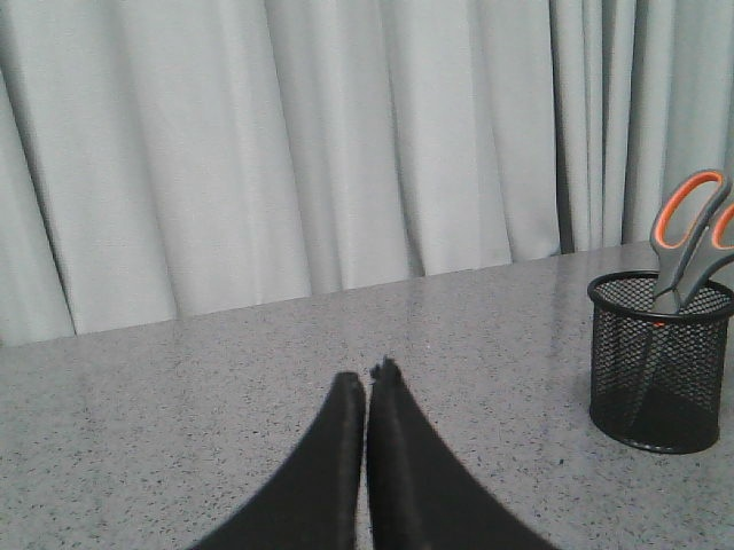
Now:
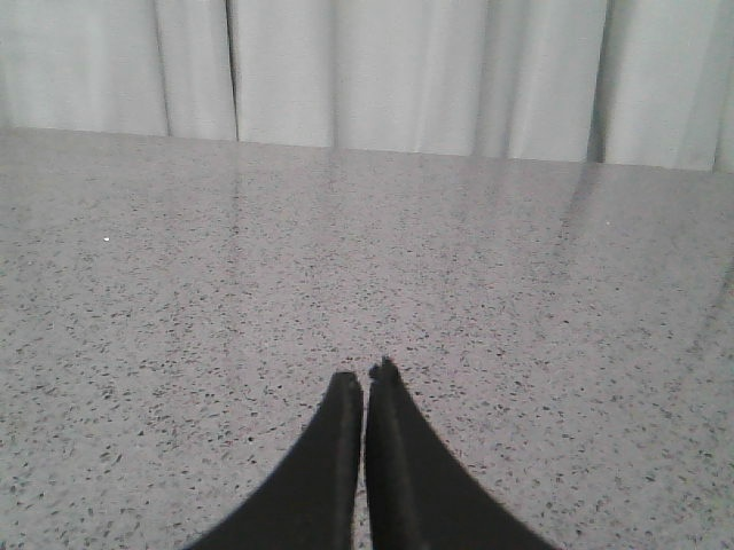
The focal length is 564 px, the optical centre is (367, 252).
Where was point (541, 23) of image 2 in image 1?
[341, 176]
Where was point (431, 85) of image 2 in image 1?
[258, 244]
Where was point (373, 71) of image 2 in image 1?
[202, 240]
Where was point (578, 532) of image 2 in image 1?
out of view
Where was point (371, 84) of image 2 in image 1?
[202, 251]
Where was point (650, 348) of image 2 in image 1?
hidden
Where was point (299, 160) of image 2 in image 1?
[143, 344]
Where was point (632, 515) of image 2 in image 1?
out of view
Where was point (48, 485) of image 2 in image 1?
out of view
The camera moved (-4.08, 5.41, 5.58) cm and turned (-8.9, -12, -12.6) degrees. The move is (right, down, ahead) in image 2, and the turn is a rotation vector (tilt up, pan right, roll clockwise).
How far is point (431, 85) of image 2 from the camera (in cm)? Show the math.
Match in image 1: (258, 244)
Lens distortion: small
Without the rotation = (258, 244) rotated by (8.9, 12, 12.6) degrees = (390, 146)
Shift in y = 146 − 85 = 61 px
Pixels from centre = 146 − 252 = -106 px
Depth = (focal length × move down − pixels from centre × move ahead) ÷ shift = (564 × 5.41 − (-106) × 5.58) ÷ 61 = (3051.24 − (-591.48)) ÷ 61 = 3642.72 ÷ 61 = 59.7 cm
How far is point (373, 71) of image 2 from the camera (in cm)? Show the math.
Match in image 1: (202, 240)
Lens distortion: small
Without the rotation = (202, 240) rotated by (8.9, 12, 12.6) degrees = (338, 131)
Shift in y = 131 − 71 = 60 px
Pixels from centre = 131 − 252 = -121 px
Depth = (focal length × move down − pixels from centre × move ahead) ÷ shift = (564 × 5.41 − (-121) × 5.58) ÷ 60 = (3051.24 − (-675.18)) ÷ 60 = 3726.42 ÷ 60 = 62.1 cm
